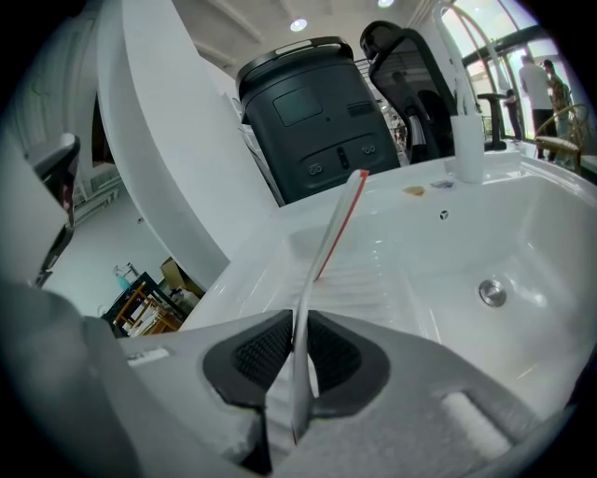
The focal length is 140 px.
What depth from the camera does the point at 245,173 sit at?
0.987 feet

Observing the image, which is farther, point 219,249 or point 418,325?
point 219,249

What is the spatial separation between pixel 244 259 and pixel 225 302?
0.080m

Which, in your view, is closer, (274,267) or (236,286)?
(236,286)

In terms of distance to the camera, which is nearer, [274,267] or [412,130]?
[274,267]

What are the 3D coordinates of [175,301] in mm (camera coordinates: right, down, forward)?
(-1303, 649, 1111)

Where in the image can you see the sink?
(522,225)

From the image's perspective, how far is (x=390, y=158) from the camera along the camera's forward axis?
0.480 m

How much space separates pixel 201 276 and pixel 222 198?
0.691 ft

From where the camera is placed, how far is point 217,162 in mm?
232

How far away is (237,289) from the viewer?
7.01 inches

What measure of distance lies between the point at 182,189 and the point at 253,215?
0.503ft

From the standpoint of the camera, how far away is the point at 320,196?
31.0cm

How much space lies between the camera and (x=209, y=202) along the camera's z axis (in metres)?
0.208

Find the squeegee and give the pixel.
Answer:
(328, 238)

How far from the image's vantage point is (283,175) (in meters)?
0.550

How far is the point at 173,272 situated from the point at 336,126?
1434 millimetres

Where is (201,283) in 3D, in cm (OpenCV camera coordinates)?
(-26.6, 12.0, 32.5)

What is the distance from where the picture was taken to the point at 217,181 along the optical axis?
22.9 centimetres
